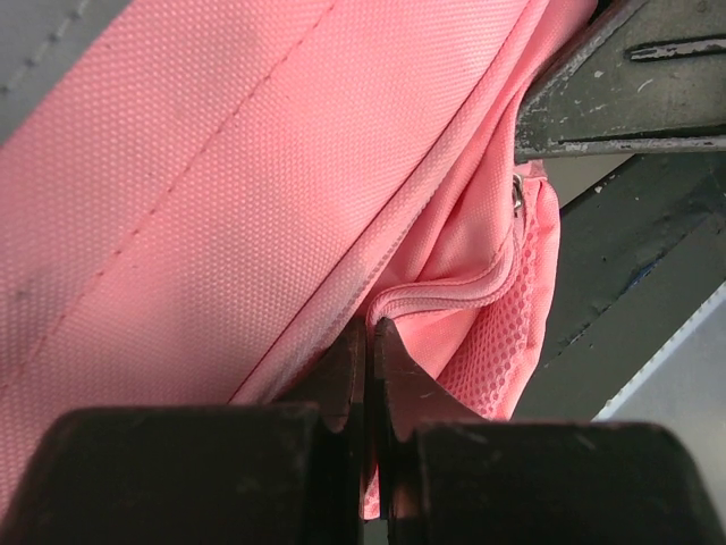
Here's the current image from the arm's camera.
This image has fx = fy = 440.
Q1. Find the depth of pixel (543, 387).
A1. Around 0.225 meters.

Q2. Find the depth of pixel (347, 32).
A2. Around 0.106 meters.

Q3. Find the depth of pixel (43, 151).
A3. Around 0.084 meters.

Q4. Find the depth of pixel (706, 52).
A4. Around 0.107 meters.

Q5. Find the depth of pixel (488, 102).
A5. Around 0.126 meters.

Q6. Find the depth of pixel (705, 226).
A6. Around 0.277 meters.

